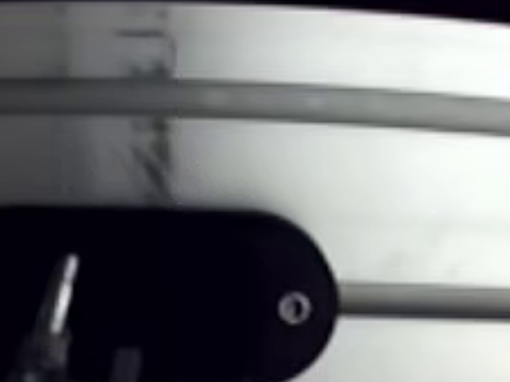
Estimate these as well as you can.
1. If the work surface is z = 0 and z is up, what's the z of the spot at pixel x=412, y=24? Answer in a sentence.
Measured up from the work surface, the spot at pixel x=412, y=24 is at 0.000 m.
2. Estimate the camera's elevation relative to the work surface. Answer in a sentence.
The lens's height over the work surface is 0.219 m.
